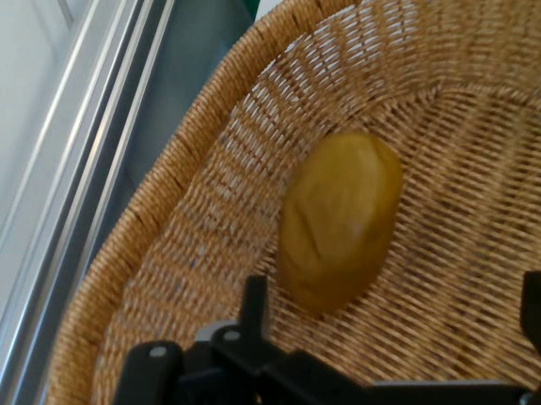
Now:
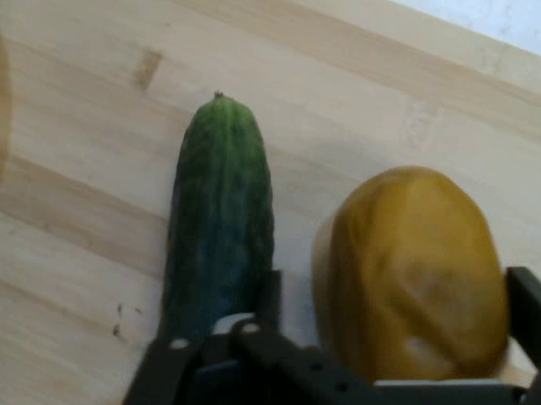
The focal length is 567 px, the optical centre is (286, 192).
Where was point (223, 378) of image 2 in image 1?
moved
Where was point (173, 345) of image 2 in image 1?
on the gripper
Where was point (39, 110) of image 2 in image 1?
out of view
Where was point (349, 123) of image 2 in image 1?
out of view
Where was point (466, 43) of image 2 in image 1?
out of view
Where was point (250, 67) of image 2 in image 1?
out of view
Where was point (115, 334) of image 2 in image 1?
out of view
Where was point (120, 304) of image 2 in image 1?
out of view
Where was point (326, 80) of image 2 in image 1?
out of view
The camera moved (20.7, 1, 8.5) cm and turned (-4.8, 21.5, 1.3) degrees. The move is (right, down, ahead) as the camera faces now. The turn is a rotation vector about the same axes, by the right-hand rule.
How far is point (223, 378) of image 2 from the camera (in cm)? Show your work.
Match in image 1: it moved, so can't triangulate
Depth ≈ 12.7 cm
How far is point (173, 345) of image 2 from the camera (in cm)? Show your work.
Match in image 1: it moves with the camera, so can't triangulate
Depth ≈ 12.7 cm
